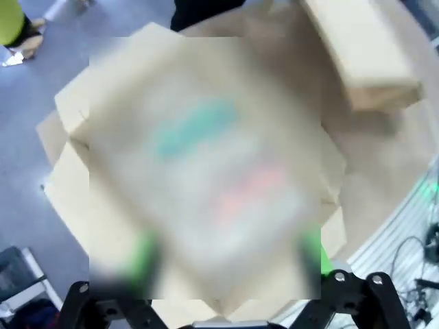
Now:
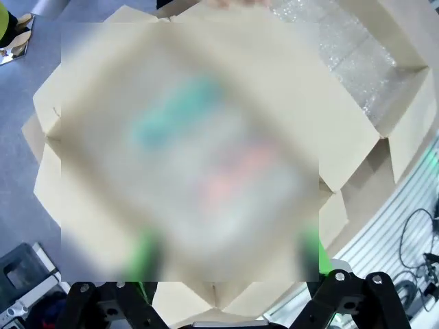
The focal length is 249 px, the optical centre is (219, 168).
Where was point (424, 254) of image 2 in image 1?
[415, 280]
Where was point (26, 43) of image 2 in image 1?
[36, 47]
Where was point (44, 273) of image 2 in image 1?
[31, 278]
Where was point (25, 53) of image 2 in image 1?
[35, 57]
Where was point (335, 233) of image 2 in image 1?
[332, 252]
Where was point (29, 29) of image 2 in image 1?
[40, 34]
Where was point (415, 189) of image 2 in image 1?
[407, 217]
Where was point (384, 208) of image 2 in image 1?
[377, 234]
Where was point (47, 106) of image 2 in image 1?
[71, 108]
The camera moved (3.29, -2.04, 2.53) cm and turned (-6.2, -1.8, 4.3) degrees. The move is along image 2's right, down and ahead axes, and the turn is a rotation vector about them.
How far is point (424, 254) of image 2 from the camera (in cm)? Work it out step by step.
In image 1: (415, 280)
Lens distortion: too large to triangulate
Depth by eye ≈ 61.0 cm
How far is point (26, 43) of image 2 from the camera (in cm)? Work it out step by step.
In image 1: (36, 47)
Lens distortion: too large to triangulate
Depth by eye ≈ 117.9 cm
